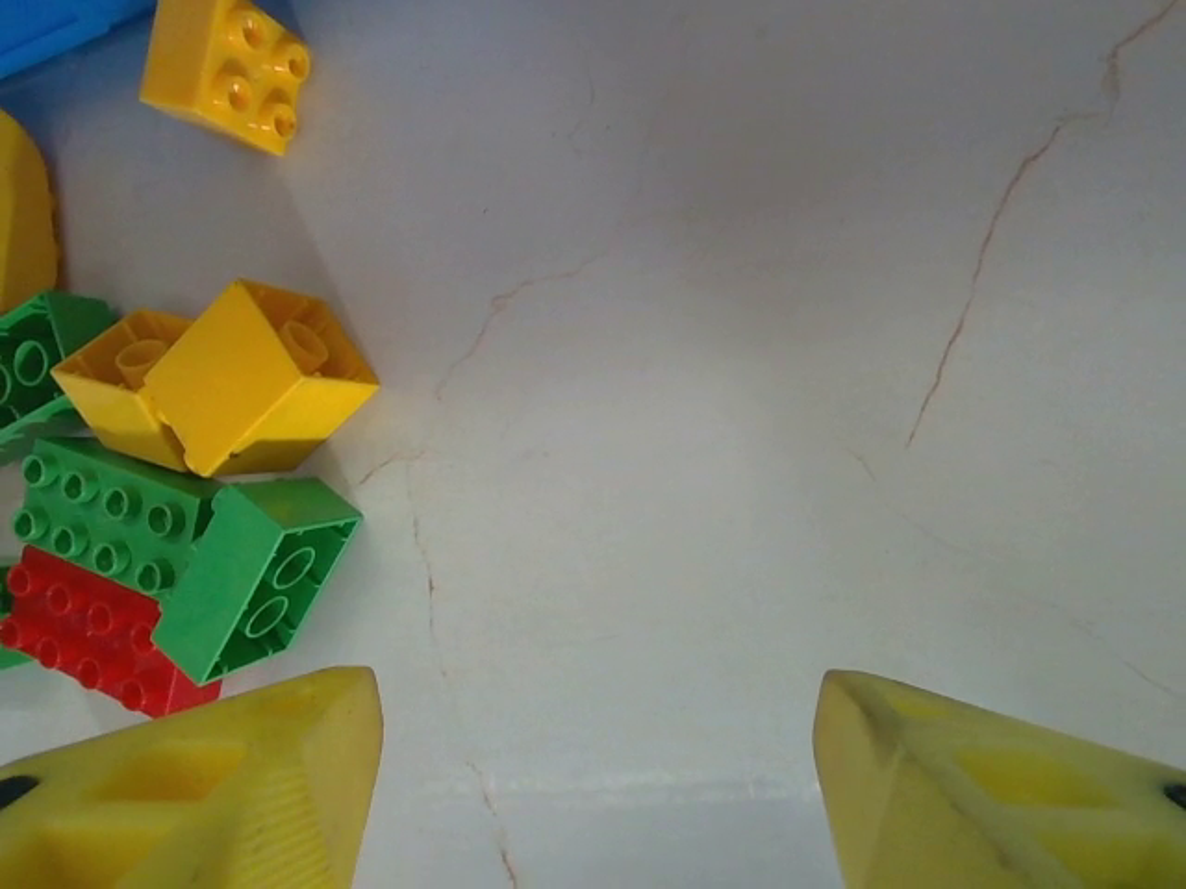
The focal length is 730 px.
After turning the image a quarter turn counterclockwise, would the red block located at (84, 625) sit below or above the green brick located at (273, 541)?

Below.

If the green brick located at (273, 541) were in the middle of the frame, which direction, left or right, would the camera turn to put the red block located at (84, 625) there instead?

Left.

